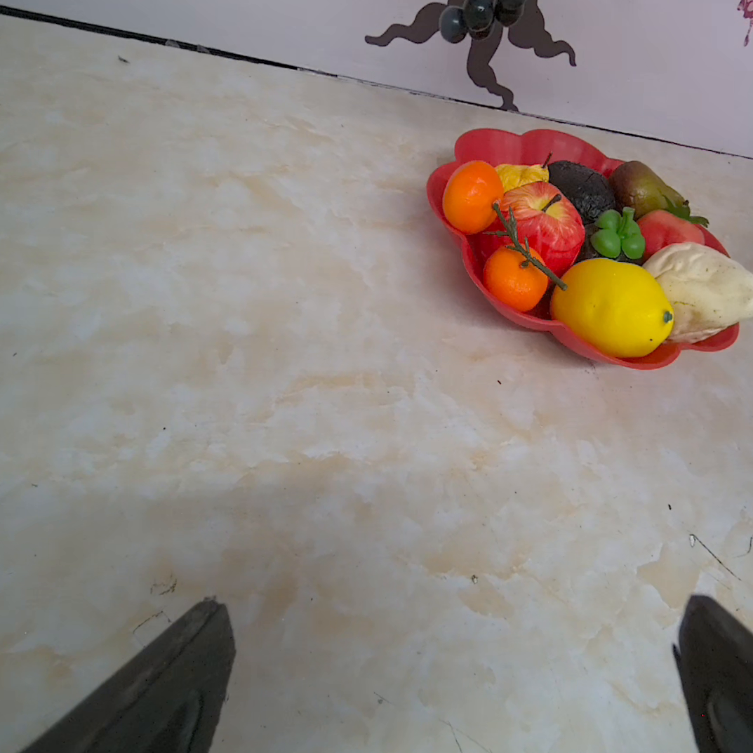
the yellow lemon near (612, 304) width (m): 0.072
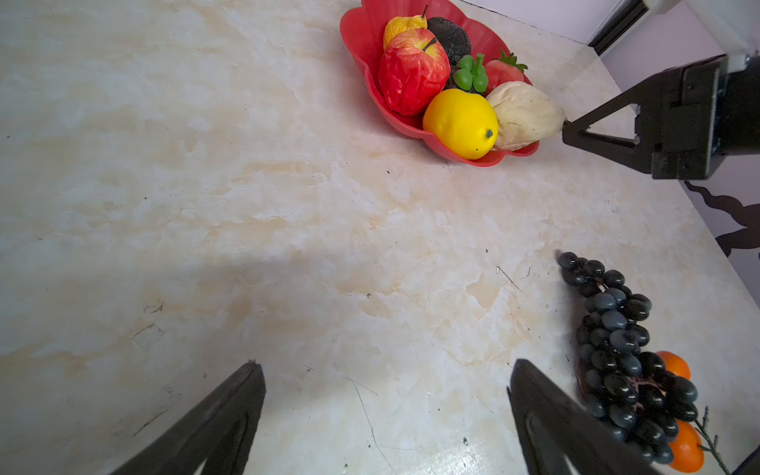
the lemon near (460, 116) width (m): 0.072
